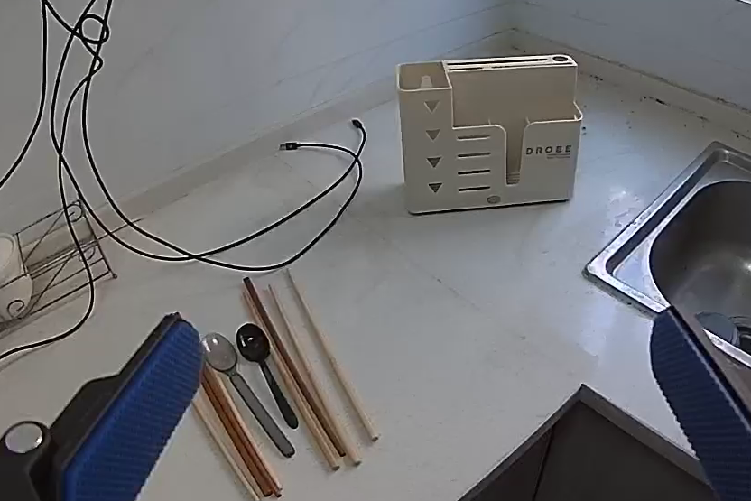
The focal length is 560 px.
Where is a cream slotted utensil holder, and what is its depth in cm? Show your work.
Position in the image: (489, 129)
Edges: (402, 138), (580, 126)
Size in pixels = sqrt((580 - 402)^2 + (138 - 126)^2) = 178 px
Real size: about 20.7 cm
Depth = focal length * real size / size in pixels = 560 * 20.7 / 178 = 65.1 cm
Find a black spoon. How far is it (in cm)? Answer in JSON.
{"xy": [254, 345], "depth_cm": 50.5}
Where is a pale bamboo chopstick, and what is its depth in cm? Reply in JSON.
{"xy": [303, 309], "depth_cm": 55.8}
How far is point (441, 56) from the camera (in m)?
1.010
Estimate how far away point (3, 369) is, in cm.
46.6
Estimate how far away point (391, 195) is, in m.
0.720
